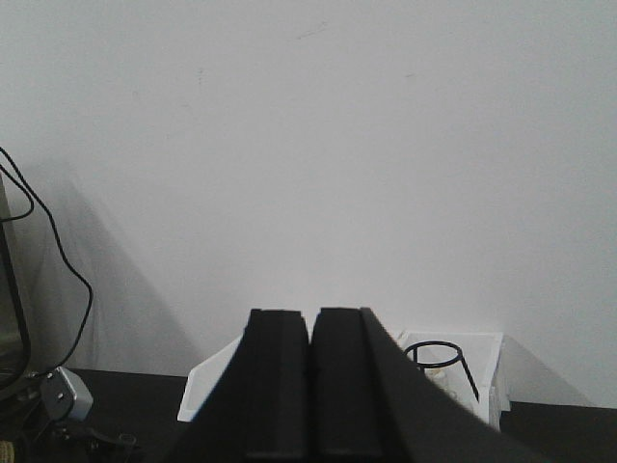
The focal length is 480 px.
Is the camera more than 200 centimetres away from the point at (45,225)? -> nope
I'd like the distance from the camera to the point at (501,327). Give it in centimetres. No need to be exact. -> 76 centimetres
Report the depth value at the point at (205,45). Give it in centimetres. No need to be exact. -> 92 centimetres
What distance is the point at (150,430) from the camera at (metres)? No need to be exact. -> 0.88 metres
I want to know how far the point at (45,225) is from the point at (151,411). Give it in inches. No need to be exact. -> 22 inches
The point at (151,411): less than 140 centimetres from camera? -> yep
